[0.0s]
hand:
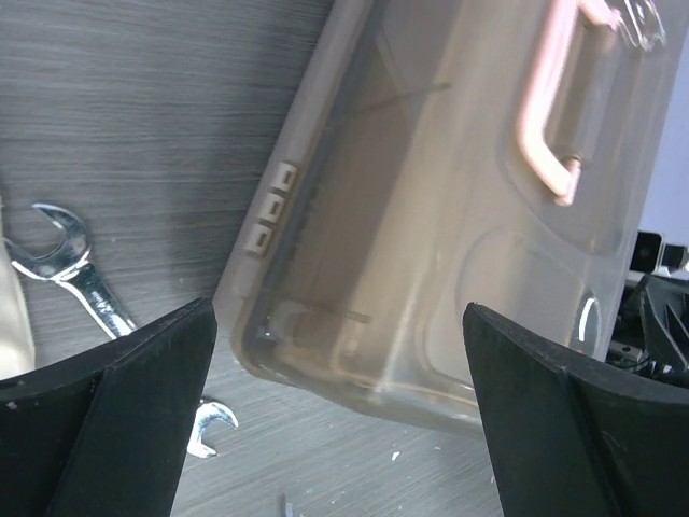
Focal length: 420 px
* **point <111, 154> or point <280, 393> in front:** point <111, 154>
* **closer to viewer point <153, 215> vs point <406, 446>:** point <153, 215>
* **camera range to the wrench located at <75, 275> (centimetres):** 28.3
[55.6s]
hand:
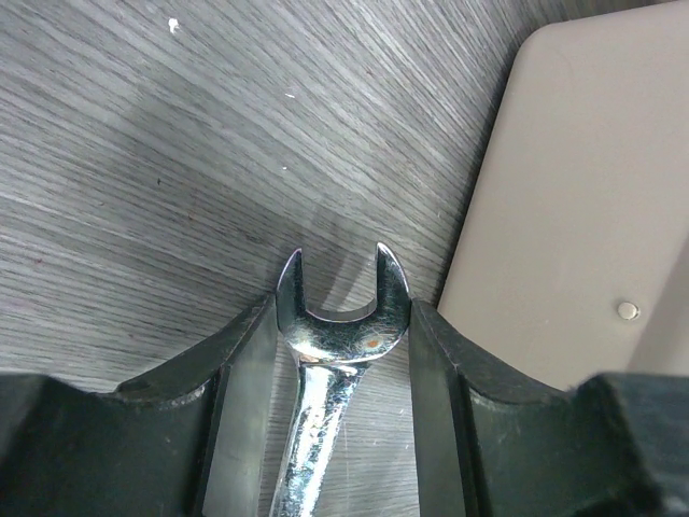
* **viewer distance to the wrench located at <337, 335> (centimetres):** 14.2
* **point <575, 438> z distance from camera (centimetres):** 4.5
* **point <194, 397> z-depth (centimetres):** 6.6
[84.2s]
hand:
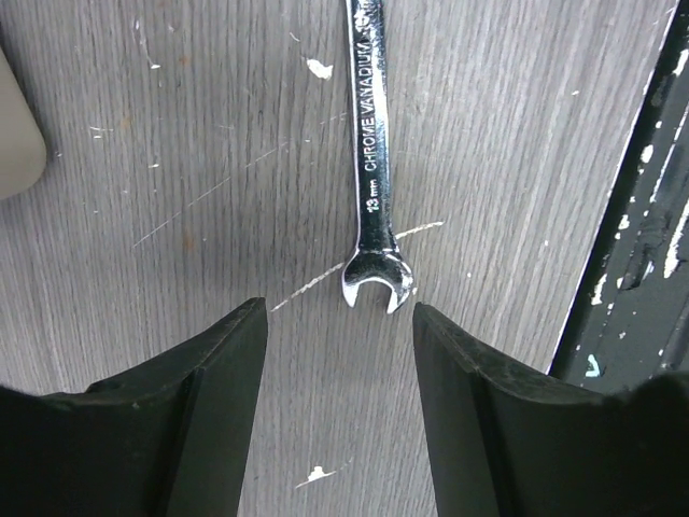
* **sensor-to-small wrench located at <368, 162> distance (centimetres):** 15.6
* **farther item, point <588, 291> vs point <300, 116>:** point <588, 291>
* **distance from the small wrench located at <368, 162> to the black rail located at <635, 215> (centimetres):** 10.7
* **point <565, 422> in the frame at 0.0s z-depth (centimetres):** 8.1
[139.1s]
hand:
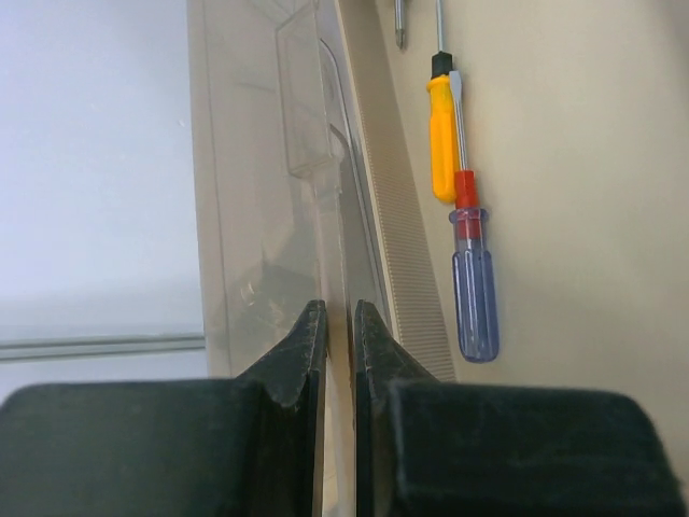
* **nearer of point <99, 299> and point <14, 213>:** point <14, 213>
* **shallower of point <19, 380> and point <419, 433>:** point <419, 433>
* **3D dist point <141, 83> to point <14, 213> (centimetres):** 25.1
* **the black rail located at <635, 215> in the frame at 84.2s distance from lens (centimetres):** 16.3
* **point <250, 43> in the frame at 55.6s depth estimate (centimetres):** 11.5
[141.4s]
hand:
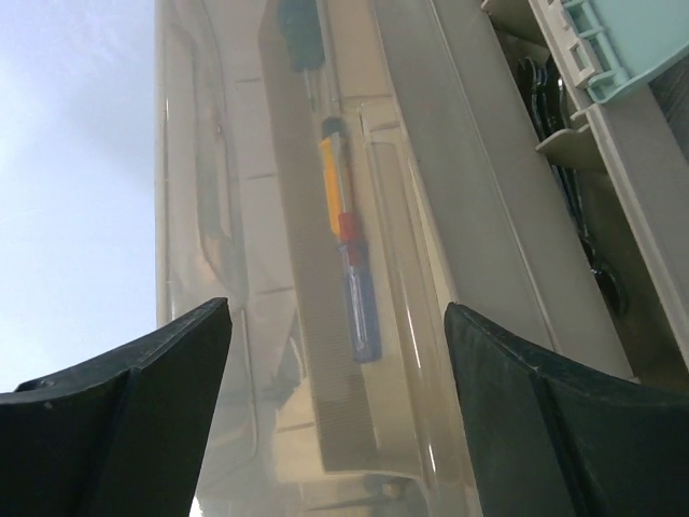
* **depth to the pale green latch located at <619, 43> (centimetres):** 19.0
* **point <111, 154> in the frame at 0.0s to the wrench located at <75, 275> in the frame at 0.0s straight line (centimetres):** 8.7
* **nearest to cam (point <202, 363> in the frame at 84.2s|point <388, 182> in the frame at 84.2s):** point <202, 363> in the frame at 84.2s
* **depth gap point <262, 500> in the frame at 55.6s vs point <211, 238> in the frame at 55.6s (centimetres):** 5.9
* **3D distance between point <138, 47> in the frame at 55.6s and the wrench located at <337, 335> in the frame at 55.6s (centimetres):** 9.9
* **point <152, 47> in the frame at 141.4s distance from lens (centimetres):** 53.3
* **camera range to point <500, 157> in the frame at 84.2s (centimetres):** 15.6
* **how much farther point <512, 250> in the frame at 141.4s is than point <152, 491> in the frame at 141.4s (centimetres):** 9.0
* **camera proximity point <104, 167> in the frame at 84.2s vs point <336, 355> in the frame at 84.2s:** point <104, 167> in the frame at 84.2s
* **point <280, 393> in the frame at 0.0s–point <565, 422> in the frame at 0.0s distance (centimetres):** 32.4
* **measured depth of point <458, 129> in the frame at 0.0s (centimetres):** 19.0
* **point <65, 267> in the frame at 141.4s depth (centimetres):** 66.7
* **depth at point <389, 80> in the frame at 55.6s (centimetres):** 14.8
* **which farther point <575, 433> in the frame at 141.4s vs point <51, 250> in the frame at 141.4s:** point <51, 250> in the frame at 141.4s
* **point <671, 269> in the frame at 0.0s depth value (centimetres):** 40.1
